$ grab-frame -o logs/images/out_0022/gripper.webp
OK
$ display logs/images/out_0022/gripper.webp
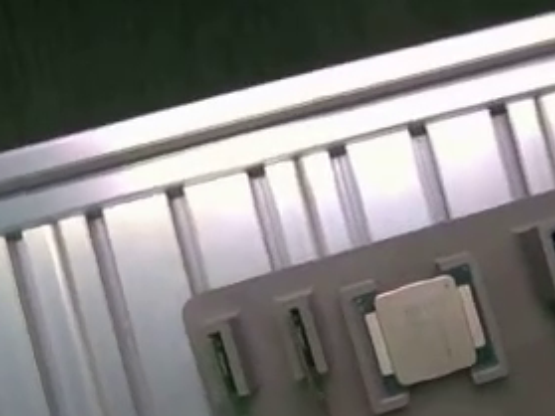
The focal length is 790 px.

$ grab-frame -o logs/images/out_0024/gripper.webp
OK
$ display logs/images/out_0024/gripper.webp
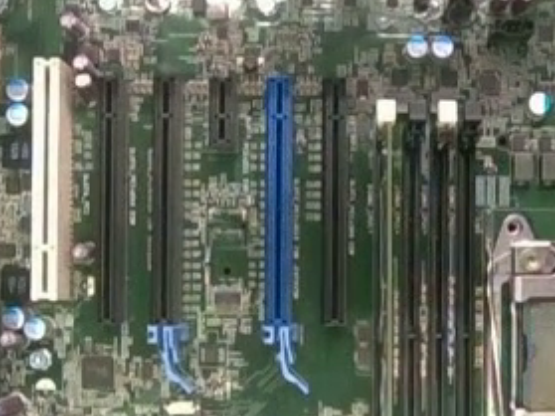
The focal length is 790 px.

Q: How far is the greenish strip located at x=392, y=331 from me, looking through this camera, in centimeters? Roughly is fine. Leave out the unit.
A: 29
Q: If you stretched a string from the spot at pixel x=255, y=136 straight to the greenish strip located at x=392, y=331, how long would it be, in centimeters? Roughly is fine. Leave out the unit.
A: 9
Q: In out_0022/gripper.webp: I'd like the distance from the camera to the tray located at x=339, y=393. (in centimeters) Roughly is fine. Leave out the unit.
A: 36
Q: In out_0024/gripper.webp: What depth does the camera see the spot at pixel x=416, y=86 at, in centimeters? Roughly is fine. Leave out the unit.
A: 29
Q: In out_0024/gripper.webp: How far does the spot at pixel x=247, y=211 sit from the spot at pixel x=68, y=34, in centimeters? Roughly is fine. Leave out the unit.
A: 9
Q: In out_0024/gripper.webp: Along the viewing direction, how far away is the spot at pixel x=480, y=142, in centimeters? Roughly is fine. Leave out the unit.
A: 29
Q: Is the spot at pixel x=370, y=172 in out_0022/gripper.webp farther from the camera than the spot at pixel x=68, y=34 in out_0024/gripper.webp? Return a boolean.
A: True
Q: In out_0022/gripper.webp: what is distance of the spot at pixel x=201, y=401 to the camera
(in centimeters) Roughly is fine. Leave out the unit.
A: 37
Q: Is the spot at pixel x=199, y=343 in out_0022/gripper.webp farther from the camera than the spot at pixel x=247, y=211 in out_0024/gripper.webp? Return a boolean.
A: True
